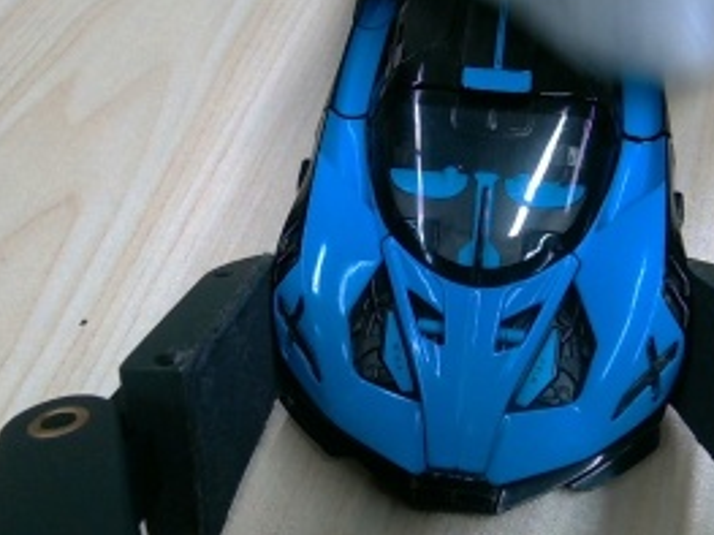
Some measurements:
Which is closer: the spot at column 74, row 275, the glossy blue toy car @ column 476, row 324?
glossy blue toy car @ column 476, row 324

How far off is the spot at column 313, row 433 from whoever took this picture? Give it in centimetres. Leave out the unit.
9.7

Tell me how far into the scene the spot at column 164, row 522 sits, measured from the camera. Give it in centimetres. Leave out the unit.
7.1

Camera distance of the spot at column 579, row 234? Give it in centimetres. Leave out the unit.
8.1

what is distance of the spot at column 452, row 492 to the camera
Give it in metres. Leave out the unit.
0.079

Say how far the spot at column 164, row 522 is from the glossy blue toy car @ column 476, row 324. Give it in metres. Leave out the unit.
0.045

